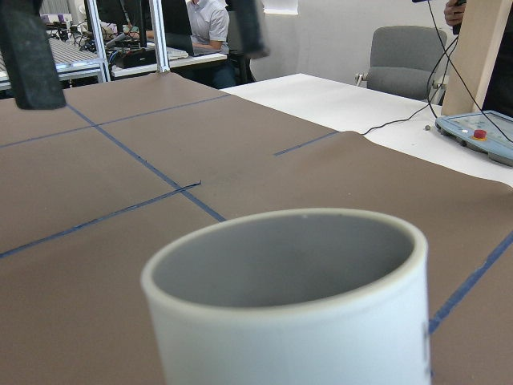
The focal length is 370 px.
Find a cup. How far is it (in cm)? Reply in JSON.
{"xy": [273, 270], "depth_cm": 15.0}
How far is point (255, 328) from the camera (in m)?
0.086
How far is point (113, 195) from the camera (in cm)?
59.6
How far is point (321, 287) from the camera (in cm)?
14.5
